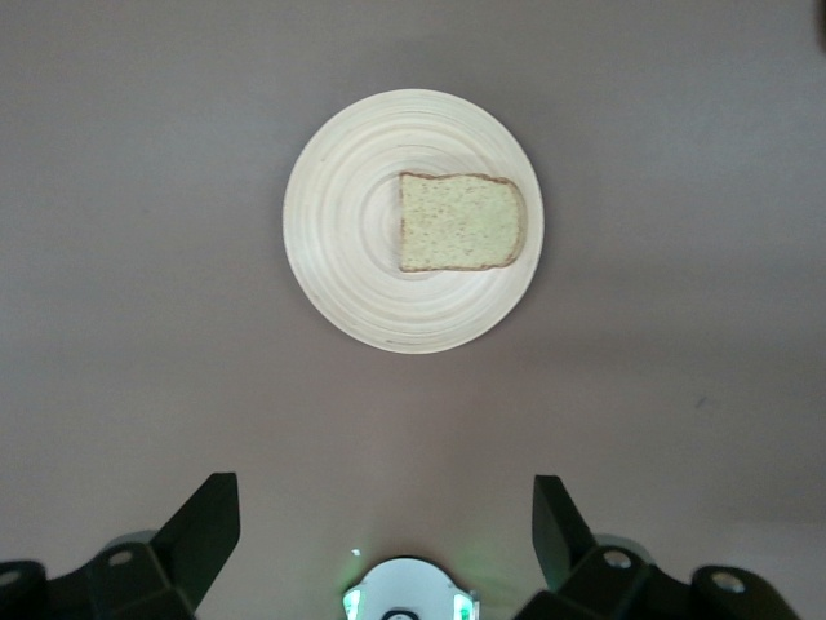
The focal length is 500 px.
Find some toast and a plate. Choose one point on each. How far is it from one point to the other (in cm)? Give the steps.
Toast: at (458, 224), depth ~ 58.2 cm
Plate: at (347, 257), depth ~ 61.9 cm
Offset in the image plane ~ 13.8 cm
Depth offset = 61.9 - 58.2 = 3.7 cm
Straight-line distance = sqrt(offset in the image plane**2 + depth offset**2) = sqrt(13.8**2 + 3.7**2) = 14.3 cm
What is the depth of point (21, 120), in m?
0.621
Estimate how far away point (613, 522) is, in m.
0.694
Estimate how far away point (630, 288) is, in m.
0.619
